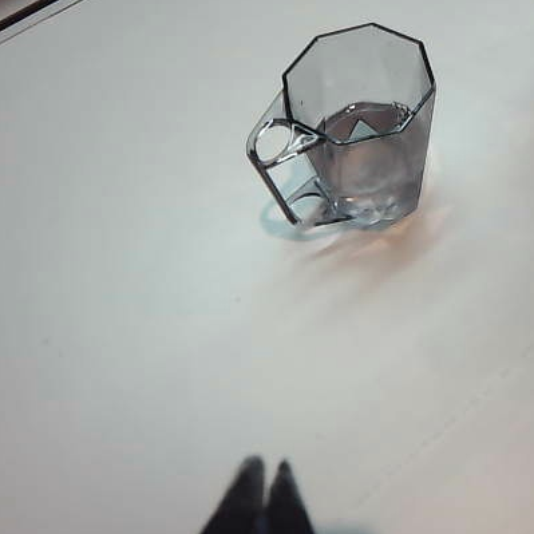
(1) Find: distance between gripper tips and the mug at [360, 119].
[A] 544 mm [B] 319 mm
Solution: B
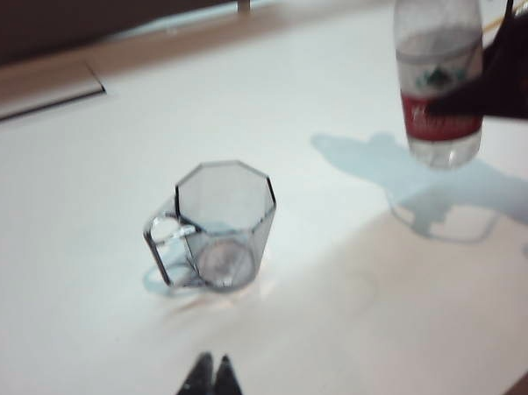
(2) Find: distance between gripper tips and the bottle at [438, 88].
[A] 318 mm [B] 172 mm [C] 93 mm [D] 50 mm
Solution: A
